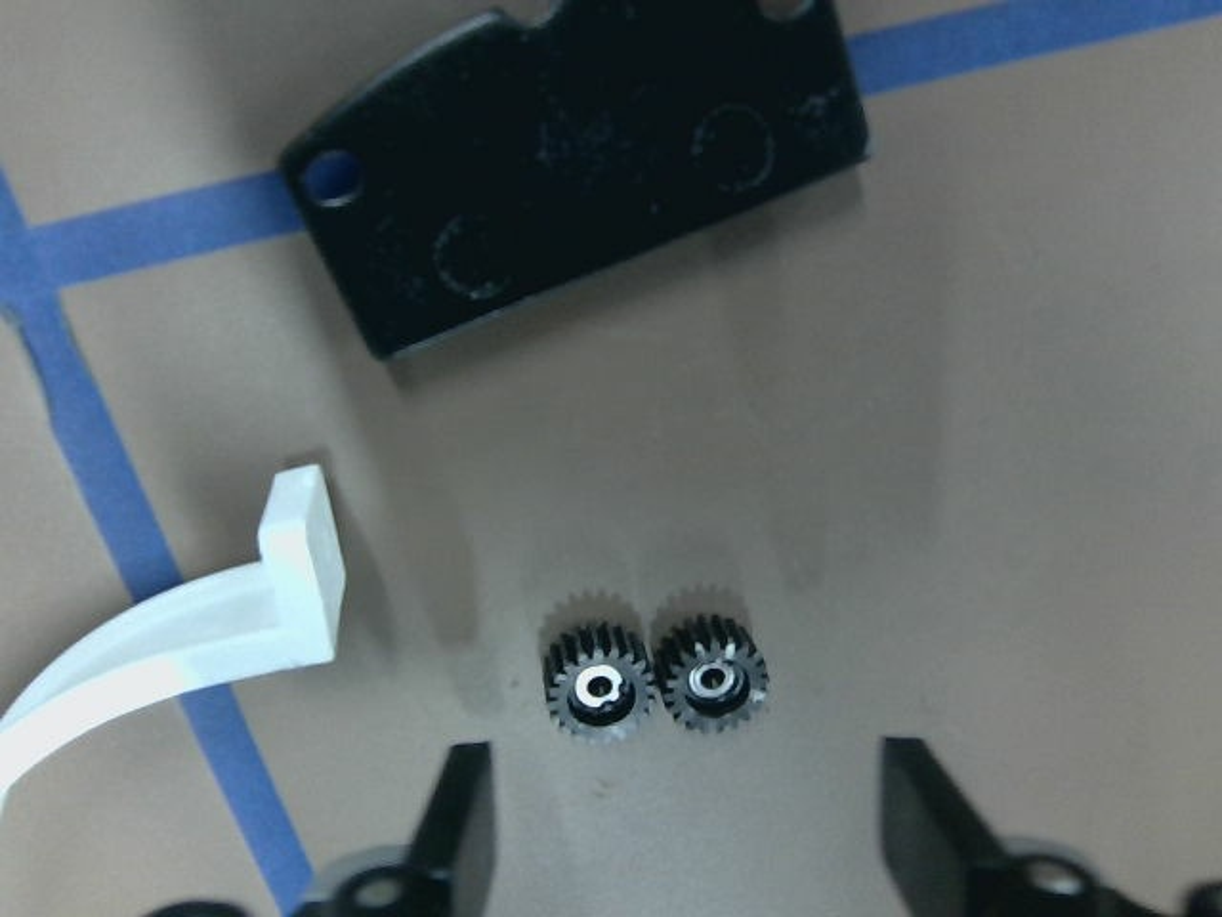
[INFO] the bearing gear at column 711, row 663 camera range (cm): 17.7
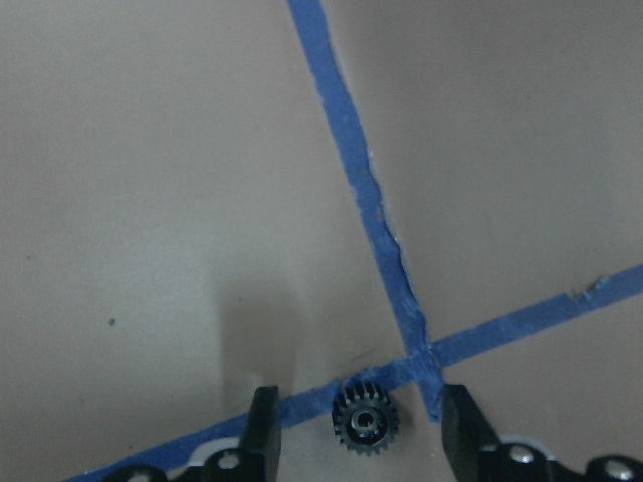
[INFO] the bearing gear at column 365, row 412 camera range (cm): 15.4
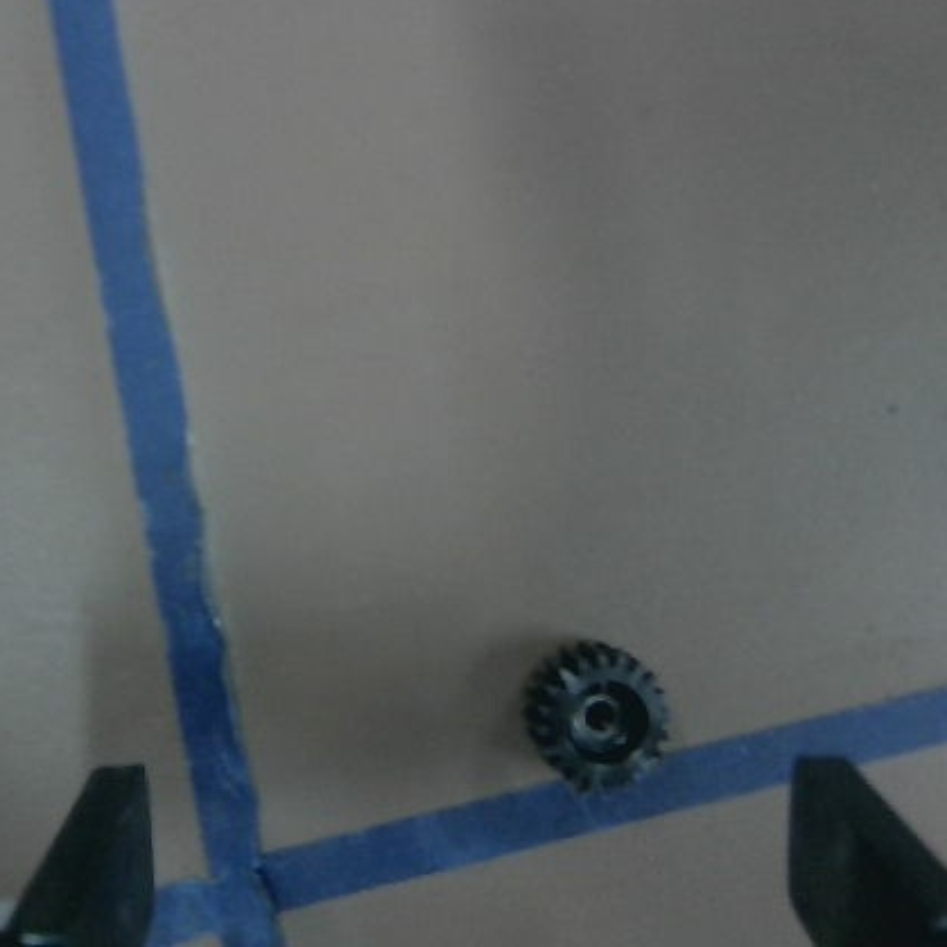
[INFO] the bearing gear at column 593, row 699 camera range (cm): 17.0
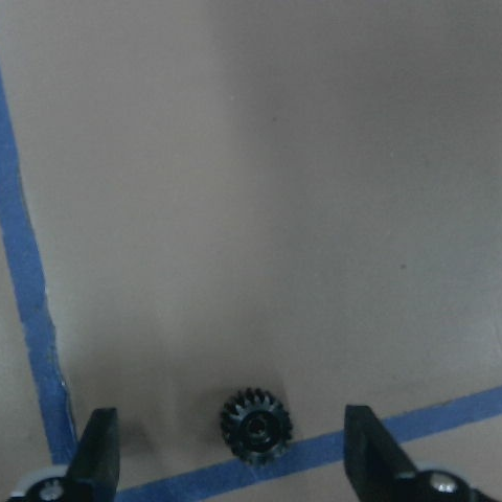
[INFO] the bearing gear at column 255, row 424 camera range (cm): 15.7
